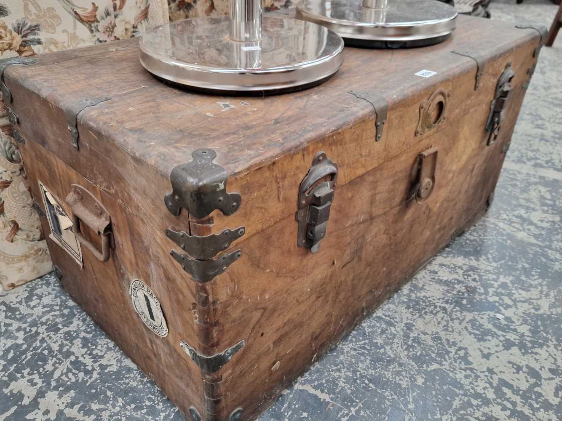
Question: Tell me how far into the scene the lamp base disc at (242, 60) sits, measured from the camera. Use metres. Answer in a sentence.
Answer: The lamp base disc at (242, 60) appears at a camera distance of 0.914 m.

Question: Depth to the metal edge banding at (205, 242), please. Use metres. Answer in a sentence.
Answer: From the lens, the metal edge banding at (205, 242) is about 0.760 m away.

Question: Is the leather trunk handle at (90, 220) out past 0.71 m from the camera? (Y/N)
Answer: Y

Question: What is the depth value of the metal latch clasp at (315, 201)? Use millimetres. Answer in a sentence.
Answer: Relative to the camera, the metal latch clasp at (315, 201) sits at a depth of 867 mm.

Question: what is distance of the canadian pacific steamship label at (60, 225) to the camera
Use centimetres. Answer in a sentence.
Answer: Relative to the camera, the canadian pacific steamship label at (60, 225) sits at a depth of 104.9 cm.

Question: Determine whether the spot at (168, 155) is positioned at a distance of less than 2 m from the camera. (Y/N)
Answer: Y

